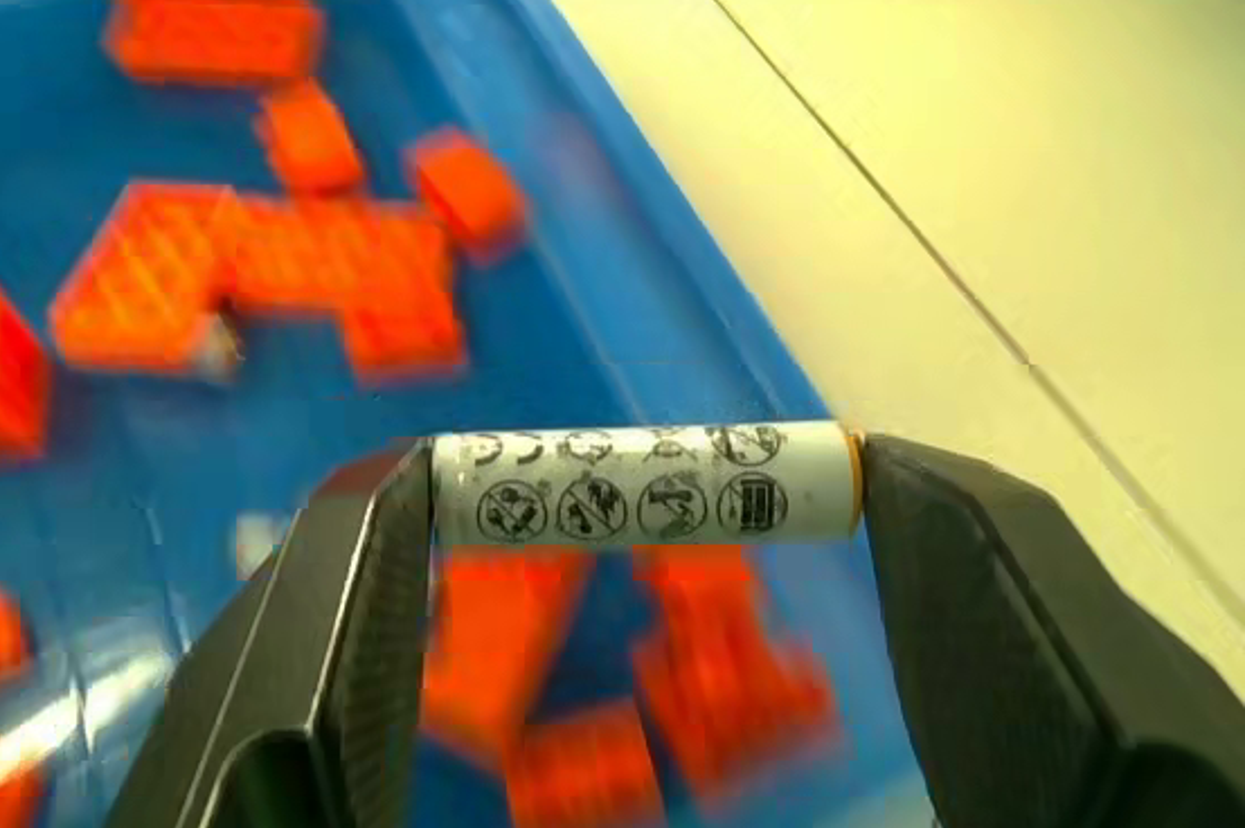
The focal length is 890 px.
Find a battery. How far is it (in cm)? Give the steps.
Pixel: (645, 482)
Opposite edges: (436, 494), (859, 479)
Size in pixels = sqrt((859 - 436)^2 + (494 - 479)^2) = 423 px
True size: about 4.6 cm
Distance = focal length * true size / size in pixels = 890 * 4.6 / 423 = 9.7 cm
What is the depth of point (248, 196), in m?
0.26
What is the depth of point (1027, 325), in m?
0.27
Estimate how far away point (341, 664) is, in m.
0.06
